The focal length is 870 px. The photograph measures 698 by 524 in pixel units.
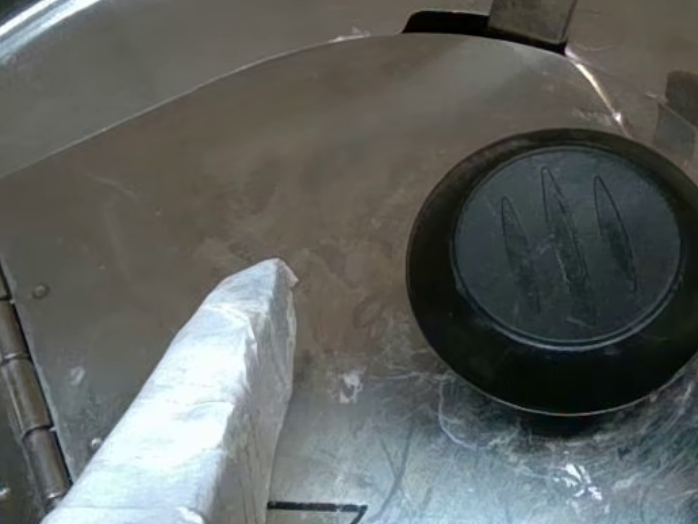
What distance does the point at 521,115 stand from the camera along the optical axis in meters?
0.152

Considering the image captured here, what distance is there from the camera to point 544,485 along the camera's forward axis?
12.0 cm

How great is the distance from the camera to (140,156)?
0.535 ft

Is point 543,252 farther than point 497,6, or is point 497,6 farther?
point 497,6

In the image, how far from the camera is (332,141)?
15.6 centimetres

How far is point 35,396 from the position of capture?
146 millimetres

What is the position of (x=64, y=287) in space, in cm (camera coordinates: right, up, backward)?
(-4.6, -0.5, -15.4)

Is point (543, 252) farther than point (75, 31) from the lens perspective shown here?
No

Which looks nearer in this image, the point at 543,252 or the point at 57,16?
the point at 543,252

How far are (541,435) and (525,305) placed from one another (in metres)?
0.023

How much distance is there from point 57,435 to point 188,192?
45 mm

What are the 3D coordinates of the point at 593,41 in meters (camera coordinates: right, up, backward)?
(0.045, 0.040, -0.158)

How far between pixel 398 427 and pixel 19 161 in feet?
0.284

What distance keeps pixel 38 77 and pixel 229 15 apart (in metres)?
0.037

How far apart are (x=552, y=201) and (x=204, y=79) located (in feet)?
0.252

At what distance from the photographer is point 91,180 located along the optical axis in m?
0.163

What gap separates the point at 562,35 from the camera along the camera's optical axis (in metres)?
0.157

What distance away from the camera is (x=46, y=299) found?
0.503 feet

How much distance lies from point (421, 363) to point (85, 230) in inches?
2.52

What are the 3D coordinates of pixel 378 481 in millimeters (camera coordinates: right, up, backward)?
(5, -32, -127)

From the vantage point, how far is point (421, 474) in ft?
0.412
